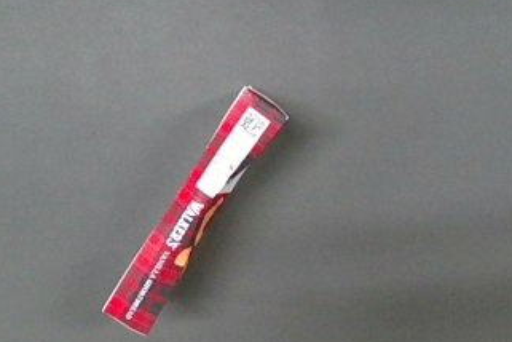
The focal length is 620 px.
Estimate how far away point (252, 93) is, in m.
0.50
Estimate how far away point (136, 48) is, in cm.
54.3
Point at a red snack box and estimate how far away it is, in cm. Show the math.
Position in the image: (196, 211)
Opposite edges: (121, 323), (269, 97)
Size in the image = sqrt((269 - 121)^2 + (323 - 97)^2) = 270 px
Real size ≈ 22.0 cm
Distance = focal length * real size / size in the image = 620 * 22.0 / 270 = 50.5 cm
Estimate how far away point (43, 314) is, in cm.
58.0
